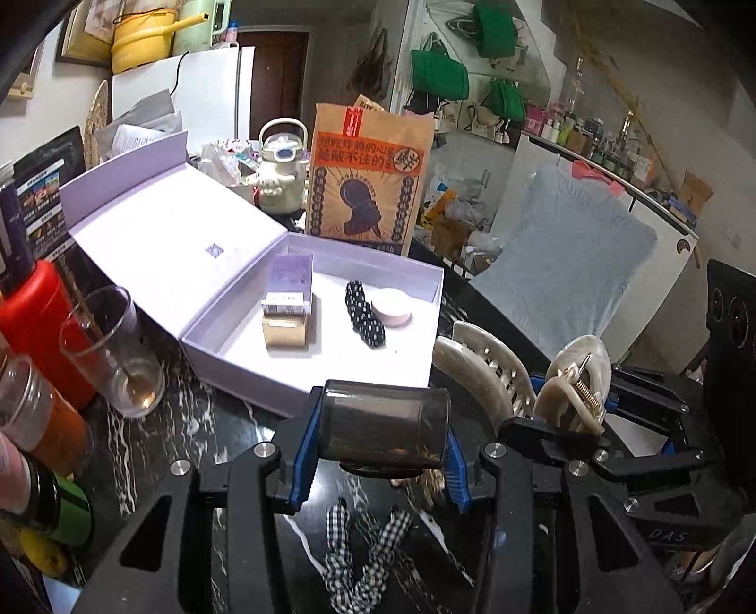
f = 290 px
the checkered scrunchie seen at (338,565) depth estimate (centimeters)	14.3
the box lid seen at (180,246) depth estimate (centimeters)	26.4
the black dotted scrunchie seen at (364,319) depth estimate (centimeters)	32.4
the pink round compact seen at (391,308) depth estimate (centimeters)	34.1
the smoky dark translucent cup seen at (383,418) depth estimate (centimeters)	9.1
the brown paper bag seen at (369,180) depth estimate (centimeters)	34.5
